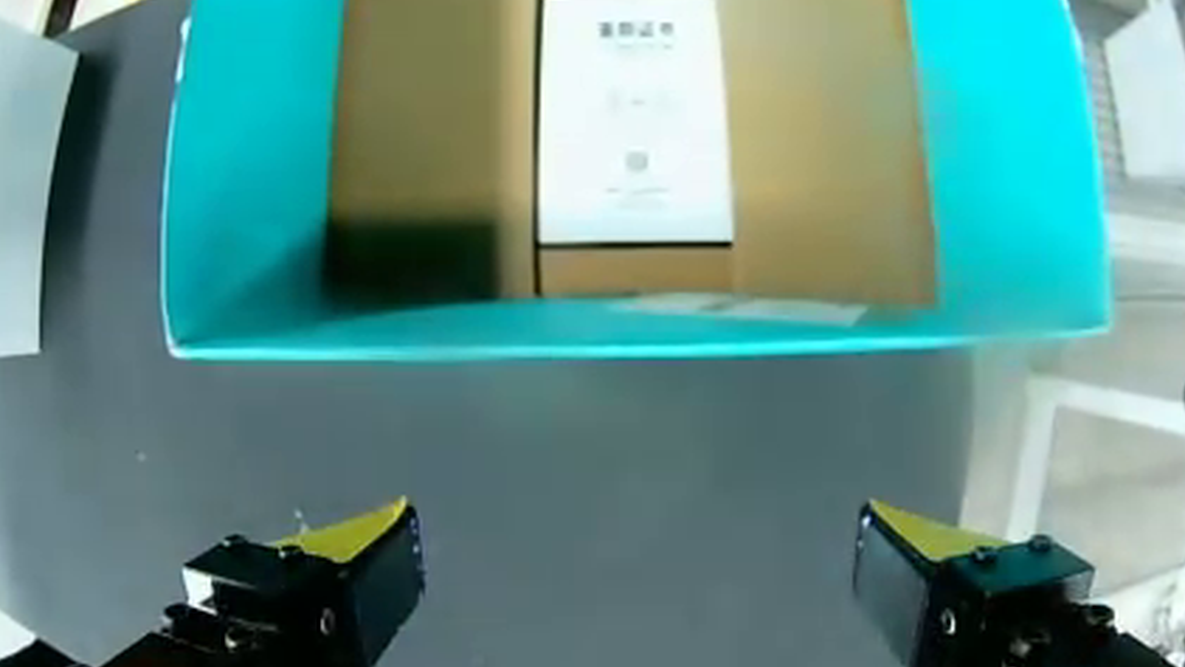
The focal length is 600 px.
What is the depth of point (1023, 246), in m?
0.25
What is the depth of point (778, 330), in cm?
21.5
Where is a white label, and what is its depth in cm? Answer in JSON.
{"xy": [634, 119], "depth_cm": 34.4}
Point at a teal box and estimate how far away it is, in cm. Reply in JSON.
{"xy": [249, 66], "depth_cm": 23.7}
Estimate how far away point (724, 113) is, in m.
0.34
